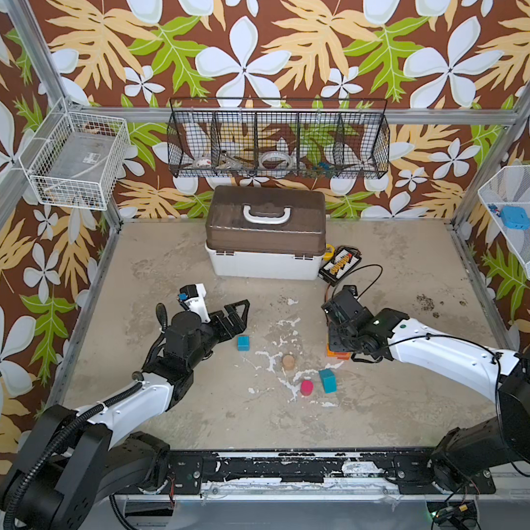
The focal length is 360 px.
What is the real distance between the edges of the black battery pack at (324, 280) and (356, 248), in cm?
15.0
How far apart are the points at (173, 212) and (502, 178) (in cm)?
103.8
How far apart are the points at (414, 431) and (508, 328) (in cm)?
44.8
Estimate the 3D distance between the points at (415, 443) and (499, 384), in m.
0.429
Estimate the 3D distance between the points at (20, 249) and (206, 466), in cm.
62.6
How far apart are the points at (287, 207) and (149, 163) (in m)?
0.459
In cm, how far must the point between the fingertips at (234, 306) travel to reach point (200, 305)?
10.8
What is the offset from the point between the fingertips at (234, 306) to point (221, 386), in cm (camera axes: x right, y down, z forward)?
-3.4, 19.9, 1.4
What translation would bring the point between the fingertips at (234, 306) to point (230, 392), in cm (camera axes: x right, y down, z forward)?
-1.2, 21.0, 0.9
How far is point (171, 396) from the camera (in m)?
0.625
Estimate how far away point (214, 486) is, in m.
0.747
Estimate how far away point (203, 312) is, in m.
0.774
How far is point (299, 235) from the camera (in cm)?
90.4
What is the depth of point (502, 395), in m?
0.437
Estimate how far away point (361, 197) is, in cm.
120.0
